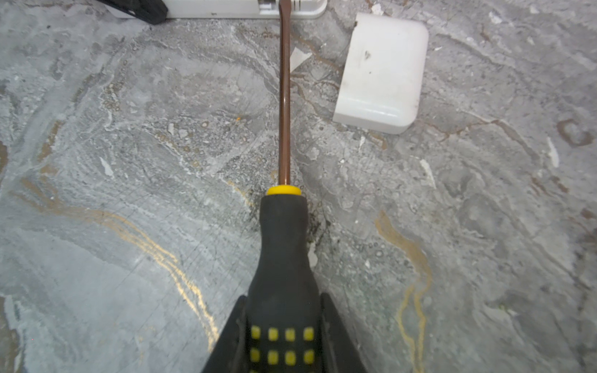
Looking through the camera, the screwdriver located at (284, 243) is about 8.8 centimetres away.
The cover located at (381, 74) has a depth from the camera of 11.1 centimetres.
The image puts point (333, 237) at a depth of 11.2 centimetres.
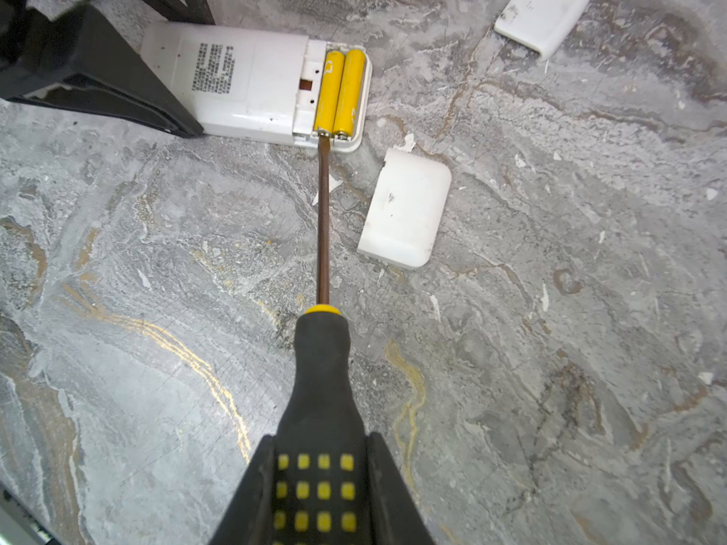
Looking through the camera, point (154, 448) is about 15.1 centimetres away.
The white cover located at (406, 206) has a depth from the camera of 16.4 centimetres.
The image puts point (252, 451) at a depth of 15.6 centimetres.
